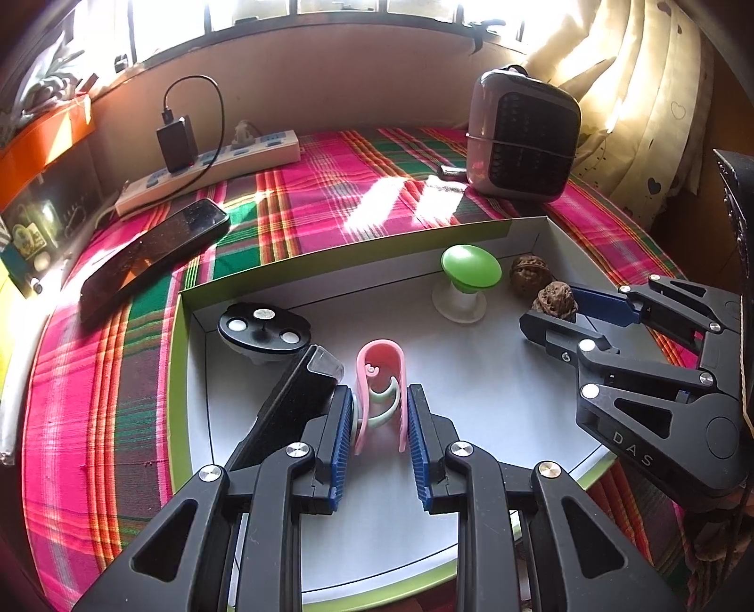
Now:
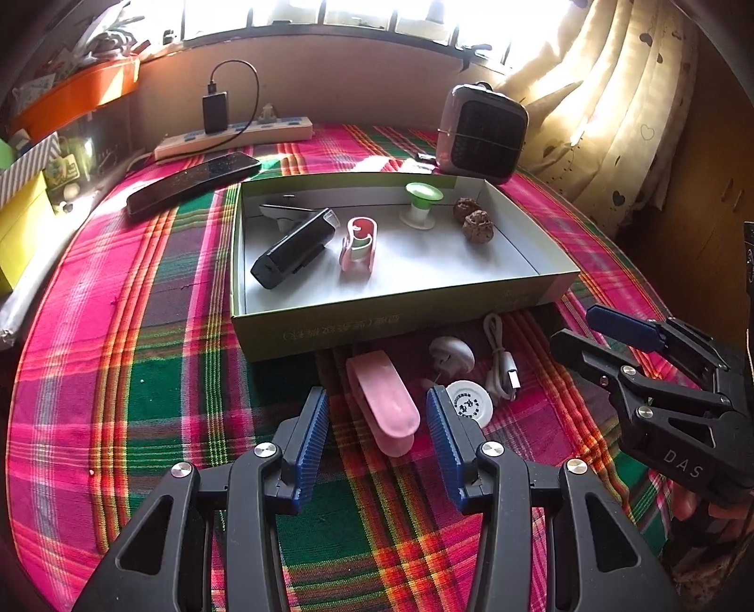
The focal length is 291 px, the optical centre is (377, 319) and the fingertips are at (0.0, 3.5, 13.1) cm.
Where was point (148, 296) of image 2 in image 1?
[113, 469]
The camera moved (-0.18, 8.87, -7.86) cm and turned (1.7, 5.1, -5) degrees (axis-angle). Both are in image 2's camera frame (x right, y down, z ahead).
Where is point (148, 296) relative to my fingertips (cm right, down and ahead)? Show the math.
Match in image 1: (113, 469)
Lens distortion: too large to triangulate
Depth ≈ 15.6 cm
Right of the camera ≈ -16.0 cm
Down from the camera ≈ -1.6 cm
From the fingertips = (right, down, depth) - fingertips = (-16.0, -1.6, 15.6) - (0.0, 3.5, 13.1) = (-16.0, -5.1, 2.5) cm
Between the fingers? no
